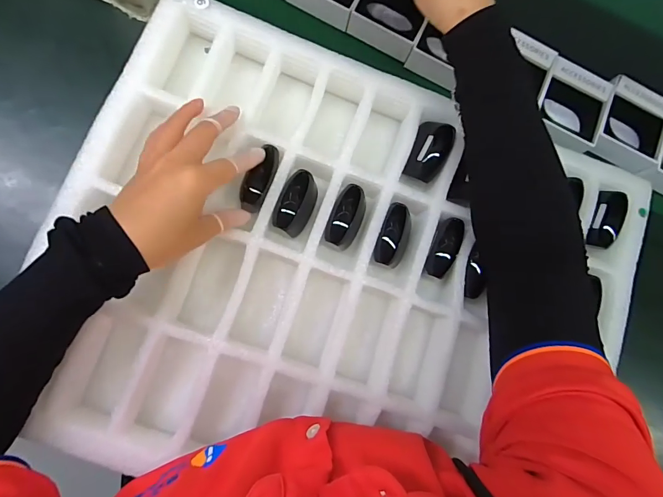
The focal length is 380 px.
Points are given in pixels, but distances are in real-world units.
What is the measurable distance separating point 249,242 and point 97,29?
0.992 ft

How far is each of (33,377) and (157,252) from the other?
134mm

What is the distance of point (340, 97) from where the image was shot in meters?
0.395

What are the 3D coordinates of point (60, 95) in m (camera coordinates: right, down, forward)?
(-0.286, -0.162, 0.396)

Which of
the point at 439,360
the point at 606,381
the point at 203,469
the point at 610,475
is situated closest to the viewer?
the point at 610,475

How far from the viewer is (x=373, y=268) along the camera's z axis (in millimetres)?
389

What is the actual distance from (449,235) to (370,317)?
11.2cm

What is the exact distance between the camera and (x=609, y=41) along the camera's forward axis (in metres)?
0.528

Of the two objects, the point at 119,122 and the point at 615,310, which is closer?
the point at 119,122

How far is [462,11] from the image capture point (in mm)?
285

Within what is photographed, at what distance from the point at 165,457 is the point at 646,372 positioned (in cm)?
59.8

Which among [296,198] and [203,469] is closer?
[203,469]

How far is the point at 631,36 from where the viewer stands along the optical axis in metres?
0.517

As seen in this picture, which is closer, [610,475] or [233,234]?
[610,475]

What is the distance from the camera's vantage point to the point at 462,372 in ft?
1.240

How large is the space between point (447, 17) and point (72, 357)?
0.406 meters

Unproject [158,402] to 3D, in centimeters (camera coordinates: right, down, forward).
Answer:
(-15.6, 13.7, 34.0)

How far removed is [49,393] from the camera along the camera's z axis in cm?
30.2

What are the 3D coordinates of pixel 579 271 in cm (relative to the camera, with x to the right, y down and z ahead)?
(20.5, 1.9, 31.4)

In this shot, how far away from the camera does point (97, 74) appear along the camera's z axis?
0.406 meters

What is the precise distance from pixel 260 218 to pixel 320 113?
14.2cm

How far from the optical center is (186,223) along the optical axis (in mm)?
273

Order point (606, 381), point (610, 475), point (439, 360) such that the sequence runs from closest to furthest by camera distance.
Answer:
point (610, 475)
point (606, 381)
point (439, 360)
